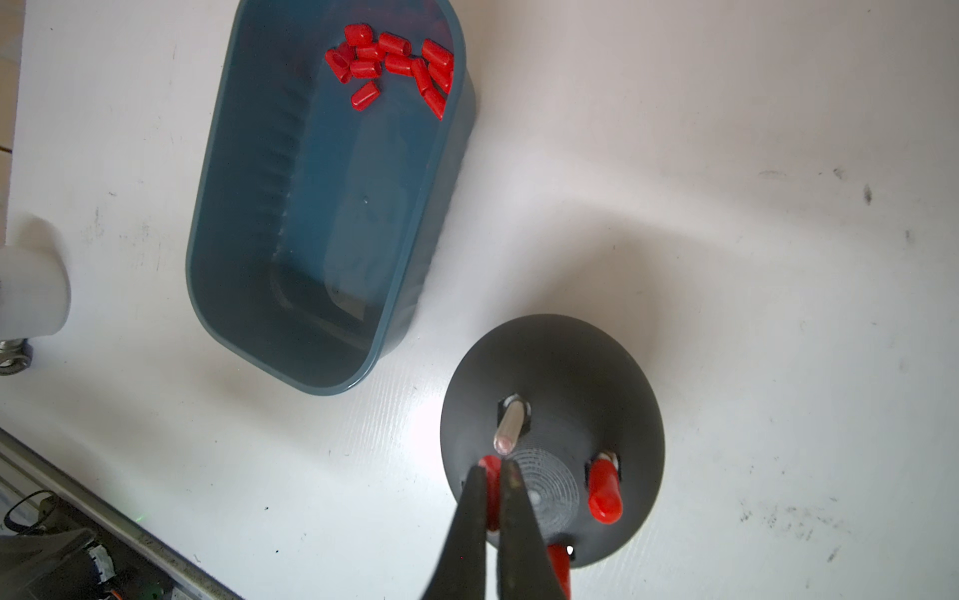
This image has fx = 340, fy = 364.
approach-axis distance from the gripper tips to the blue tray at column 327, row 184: 0.233 meters
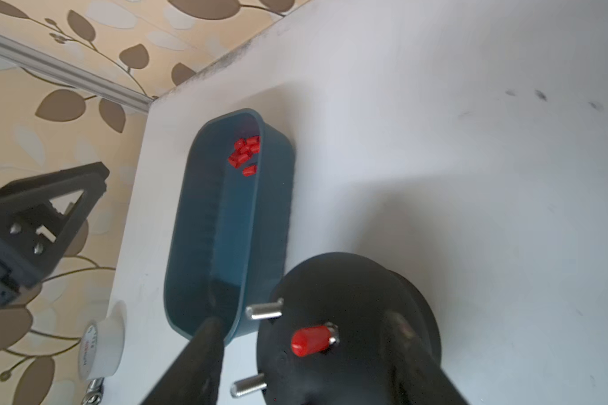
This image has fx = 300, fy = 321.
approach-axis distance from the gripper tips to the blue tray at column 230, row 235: 0.281 meters
